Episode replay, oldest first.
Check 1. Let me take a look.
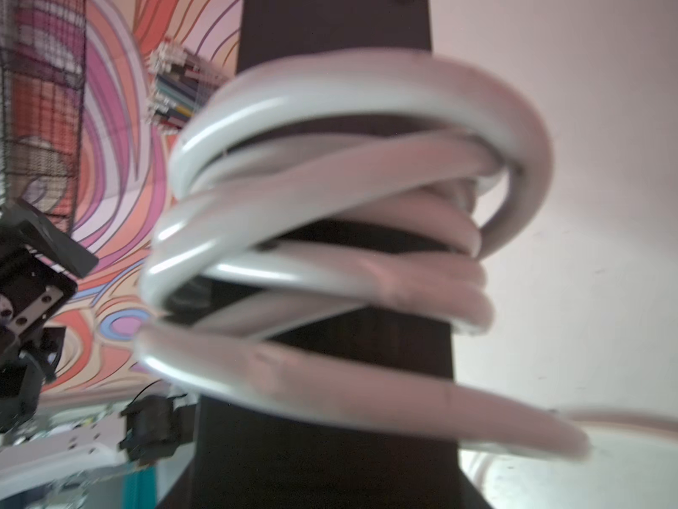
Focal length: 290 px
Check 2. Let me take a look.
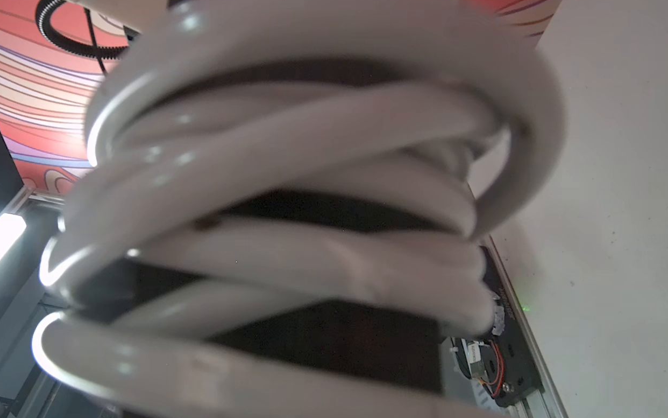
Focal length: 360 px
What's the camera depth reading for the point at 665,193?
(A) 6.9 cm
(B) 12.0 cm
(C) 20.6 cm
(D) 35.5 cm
D
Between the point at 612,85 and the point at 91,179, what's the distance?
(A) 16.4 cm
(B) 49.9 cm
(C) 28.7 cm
B
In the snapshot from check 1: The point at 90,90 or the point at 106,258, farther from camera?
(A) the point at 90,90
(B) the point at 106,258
B
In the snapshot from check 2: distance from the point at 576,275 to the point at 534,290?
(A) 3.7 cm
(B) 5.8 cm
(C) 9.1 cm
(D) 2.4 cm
B
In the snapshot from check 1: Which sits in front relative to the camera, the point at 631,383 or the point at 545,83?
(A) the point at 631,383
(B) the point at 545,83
A
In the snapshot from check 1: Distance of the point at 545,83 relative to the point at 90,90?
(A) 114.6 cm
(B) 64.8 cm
B
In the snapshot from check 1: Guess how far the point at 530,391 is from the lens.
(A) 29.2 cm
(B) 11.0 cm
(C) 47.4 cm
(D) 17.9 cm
D
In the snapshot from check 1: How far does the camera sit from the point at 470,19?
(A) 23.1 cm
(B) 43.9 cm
A
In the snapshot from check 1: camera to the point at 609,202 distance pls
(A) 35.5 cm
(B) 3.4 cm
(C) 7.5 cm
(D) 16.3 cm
D
